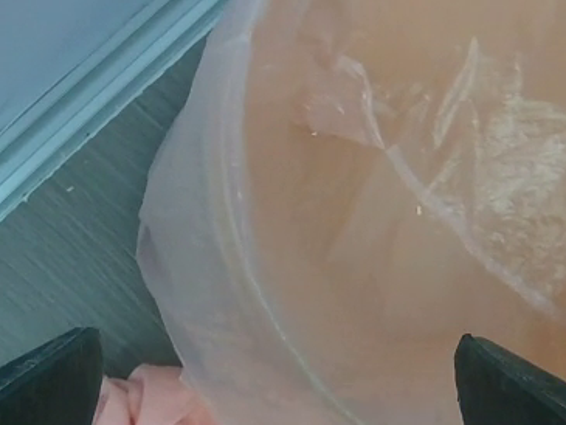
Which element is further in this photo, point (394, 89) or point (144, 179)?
point (144, 179)

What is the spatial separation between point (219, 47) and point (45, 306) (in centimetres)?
27.2

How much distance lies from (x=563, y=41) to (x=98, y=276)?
1.028 ft

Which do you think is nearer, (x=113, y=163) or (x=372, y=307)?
(x=372, y=307)

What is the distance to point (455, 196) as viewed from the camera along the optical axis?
0.337m

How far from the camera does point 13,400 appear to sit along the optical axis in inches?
3.85

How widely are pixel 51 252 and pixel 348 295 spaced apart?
0.212 m

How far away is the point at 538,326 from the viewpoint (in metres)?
0.321

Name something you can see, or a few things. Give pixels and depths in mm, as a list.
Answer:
- pink-lined bin [279,345]: 189 mm

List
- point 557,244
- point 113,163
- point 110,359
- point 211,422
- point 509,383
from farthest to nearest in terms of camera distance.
point 113,163 > point 110,359 > point 211,422 > point 557,244 > point 509,383

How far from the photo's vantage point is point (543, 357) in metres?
0.316

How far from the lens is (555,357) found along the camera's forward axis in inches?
12.32

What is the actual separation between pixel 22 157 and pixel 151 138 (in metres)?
0.090

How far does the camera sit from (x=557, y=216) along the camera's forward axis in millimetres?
326

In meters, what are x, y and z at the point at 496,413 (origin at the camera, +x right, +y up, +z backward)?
(0.043, -0.040, -0.118)

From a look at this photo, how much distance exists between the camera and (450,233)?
335 millimetres

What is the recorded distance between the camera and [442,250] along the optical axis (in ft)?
1.097

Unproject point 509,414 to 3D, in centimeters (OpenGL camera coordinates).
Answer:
(4.3, -3.8, -11.1)
